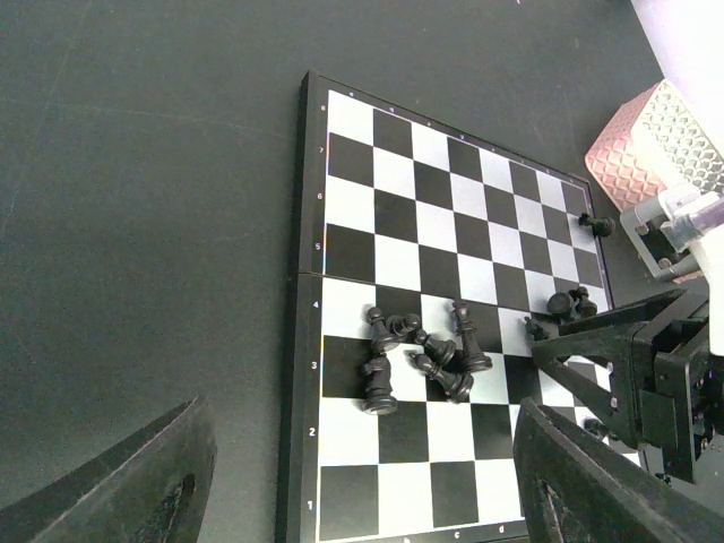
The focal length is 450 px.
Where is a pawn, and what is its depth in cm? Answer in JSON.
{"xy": [456, 384], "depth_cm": 24.2}
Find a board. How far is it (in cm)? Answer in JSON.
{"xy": [419, 217], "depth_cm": 28.8}
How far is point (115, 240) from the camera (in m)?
0.209
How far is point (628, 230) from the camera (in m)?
0.215
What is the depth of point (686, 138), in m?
0.524
